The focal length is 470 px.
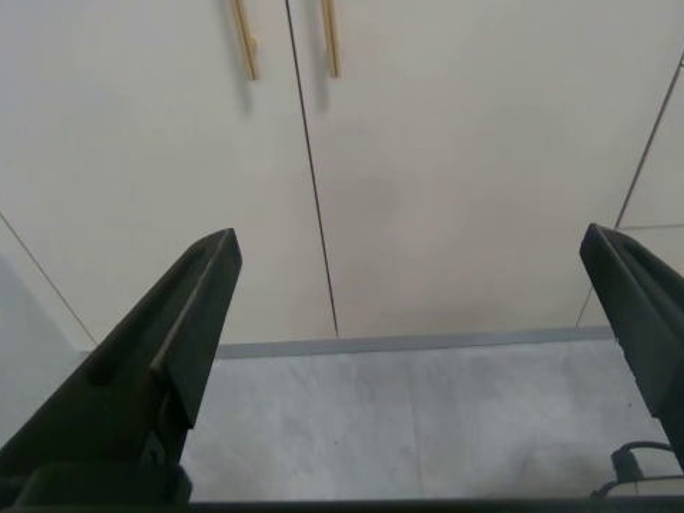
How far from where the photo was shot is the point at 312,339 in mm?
745

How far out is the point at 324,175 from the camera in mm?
543

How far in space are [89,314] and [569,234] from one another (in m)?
0.690

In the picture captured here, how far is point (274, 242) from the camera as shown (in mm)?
614

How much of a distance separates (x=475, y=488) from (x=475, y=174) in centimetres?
46.1

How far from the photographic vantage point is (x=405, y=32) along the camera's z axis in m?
0.434

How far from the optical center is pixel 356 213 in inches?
22.85

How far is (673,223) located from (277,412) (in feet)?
2.132

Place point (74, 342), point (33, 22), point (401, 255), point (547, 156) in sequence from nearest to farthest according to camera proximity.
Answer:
point (33, 22) → point (547, 156) → point (401, 255) → point (74, 342)

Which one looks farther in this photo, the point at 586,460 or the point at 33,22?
the point at 586,460

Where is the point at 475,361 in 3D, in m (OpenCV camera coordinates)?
(0.239, 0.187, 0.813)

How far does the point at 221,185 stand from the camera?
0.555m

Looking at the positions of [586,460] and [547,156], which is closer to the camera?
[547,156]

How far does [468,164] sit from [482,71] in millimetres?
107

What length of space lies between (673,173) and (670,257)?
15.3 centimetres

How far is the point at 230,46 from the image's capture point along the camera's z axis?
44.8 cm

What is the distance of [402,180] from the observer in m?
0.546

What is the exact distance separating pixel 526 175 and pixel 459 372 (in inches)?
15.65

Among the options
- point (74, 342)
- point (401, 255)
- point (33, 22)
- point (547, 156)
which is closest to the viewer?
point (33, 22)

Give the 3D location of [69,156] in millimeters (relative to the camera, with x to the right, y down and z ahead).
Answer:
(-295, -109, 531)

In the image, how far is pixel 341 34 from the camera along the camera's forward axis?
0.438 meters

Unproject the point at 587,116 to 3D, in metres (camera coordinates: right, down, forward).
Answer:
(0.267, -0.152, 0.484)

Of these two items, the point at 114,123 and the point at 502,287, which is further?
the point at 502,287
